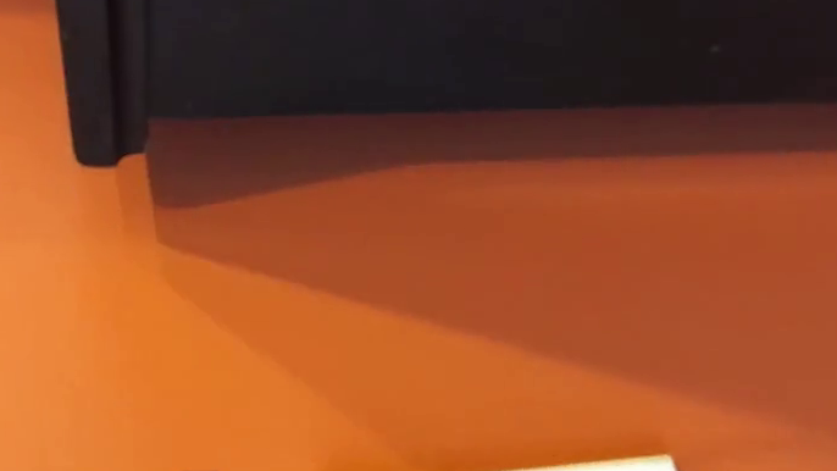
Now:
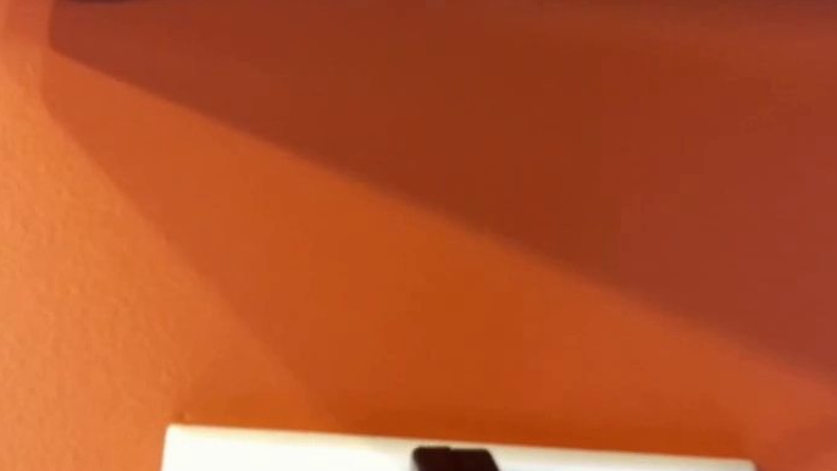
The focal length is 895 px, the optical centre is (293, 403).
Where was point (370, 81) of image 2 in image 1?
[382, 243]
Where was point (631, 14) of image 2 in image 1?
[531, 183]
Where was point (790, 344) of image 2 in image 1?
[673, 380]
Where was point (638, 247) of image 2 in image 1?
[574, 332]
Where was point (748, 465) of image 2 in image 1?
[667, 457]
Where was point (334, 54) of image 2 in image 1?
[354, 228]
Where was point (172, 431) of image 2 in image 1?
out of view
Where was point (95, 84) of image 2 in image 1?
[199, 266]
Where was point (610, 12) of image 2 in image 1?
[518, 183]
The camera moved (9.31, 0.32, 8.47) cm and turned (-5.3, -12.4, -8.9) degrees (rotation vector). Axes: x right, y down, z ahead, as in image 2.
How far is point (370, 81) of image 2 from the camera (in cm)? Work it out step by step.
Same point in image 1: (382, 243)
Lens distortion: small
Without the rotation = (382, 243) rotated by (5.3, 12.4, 8.9) degrees = (621, 178)
Disparity in x = 621 − 370 = 251 px
Pixels from centre = 621 − 293 = 328 px
Depth = (focal length × move right − pixels from centre × move ahead) ÷ disparity = (895 × 9.31 − 328 × 8.47) ÷ 251 = (8332.45 − 2778.16) ÷ 251 = 5554.29 ÷ 251 = 22.1 cm
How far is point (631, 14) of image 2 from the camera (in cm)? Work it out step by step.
Same point in image 1: (531, 183)
Lens distortion: small
Without the rotation = (531, 183) rotated by (5.3, 12.4, 8.9) degrees = (808, 129)
Disparity in x = 808 − 631 = 177 px
Pixels from centre = 808 − 293 = 515 px
Depth = (focal length × move right − pixels from centre × move ahead) ÷ disparity = (895 × 9.31 − 515 × 8.47) ÷ 177 = (8332.45 − 4362.05) ÷ 177 = 3970.4 ÷ 177 = 22.4 cm
